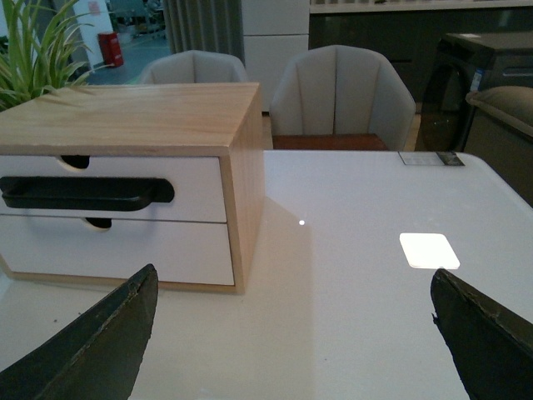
- what depth is the drawer @ (187, 252) at
In centimetres, please.
- Approx. 40.3 cm
- Does the end effector have to travel left to line up with the drawer @ (187, 252)?
- Yes
